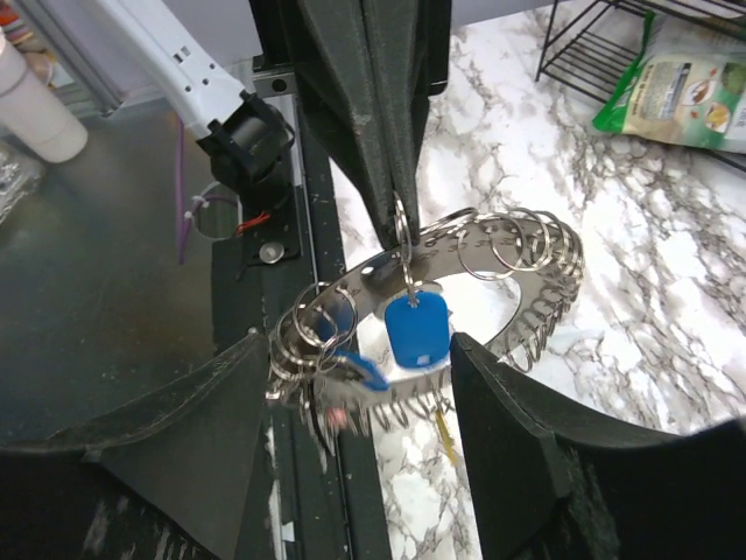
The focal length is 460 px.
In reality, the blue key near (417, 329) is 2 cm wide.
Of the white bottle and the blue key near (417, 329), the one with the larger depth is the white bottle.
